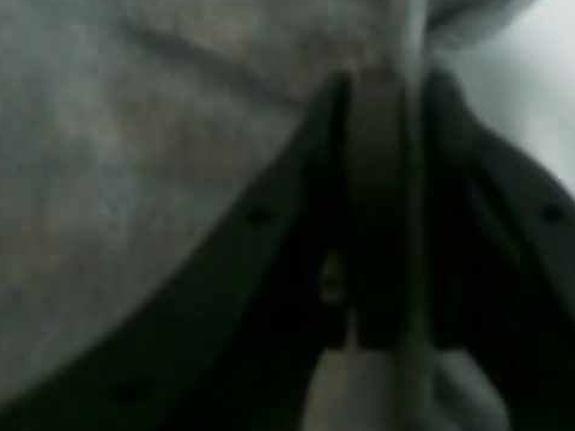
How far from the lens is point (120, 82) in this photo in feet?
0.435

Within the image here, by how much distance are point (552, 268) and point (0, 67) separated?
4.53 inches

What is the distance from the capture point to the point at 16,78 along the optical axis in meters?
0.138

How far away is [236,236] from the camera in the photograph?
82 millimetres

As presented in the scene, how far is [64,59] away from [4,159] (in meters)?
0.023

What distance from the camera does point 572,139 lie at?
0.391 ft

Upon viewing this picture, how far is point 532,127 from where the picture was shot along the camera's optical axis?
12.1cm

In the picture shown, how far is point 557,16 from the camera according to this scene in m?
0.119

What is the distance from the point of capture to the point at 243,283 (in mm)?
74

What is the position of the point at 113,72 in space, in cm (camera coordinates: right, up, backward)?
(-3.3, 2.8, -13.3)

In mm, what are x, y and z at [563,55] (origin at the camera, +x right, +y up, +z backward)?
(54, 31, -119)

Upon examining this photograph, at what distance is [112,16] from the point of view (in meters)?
0.133

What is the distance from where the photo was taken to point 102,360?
66 mm

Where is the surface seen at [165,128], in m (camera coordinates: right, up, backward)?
(-0.022, 0.017, -0.131)
